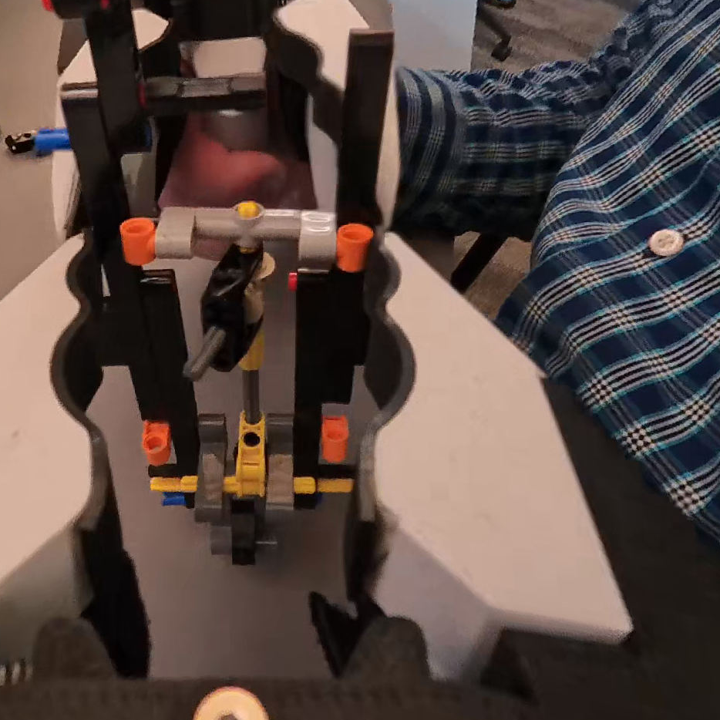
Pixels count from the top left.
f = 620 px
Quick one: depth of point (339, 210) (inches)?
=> It's 5.4 in away.
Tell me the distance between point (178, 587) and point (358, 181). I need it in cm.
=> Looks like 16.9 cm.
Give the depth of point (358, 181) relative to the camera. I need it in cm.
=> Around 13.2 cm.
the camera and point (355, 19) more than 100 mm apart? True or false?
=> true
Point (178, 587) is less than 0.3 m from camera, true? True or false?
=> true
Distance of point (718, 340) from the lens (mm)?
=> Depth: 226 mm.
